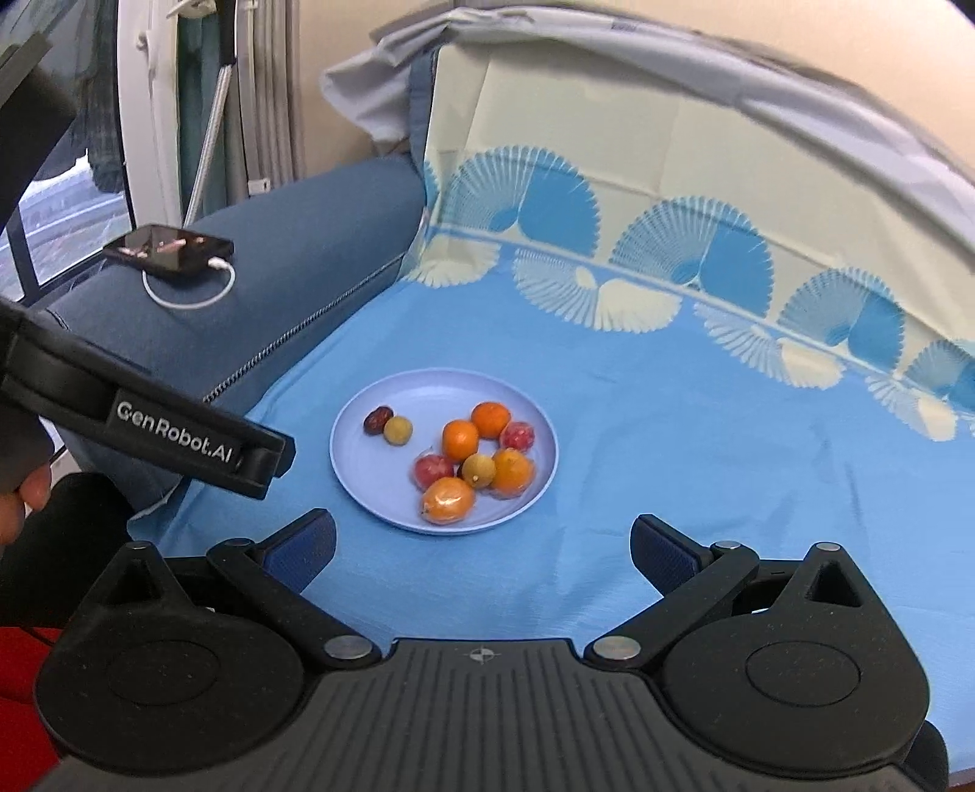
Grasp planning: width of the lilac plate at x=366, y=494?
19.6 centimeters.
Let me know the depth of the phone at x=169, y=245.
34.7 centimeters.
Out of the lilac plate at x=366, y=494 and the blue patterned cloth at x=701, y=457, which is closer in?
The lilac plate.
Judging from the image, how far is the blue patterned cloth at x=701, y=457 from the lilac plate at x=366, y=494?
32.3 centimeters.
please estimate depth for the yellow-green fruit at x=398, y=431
40.0 centimeters.
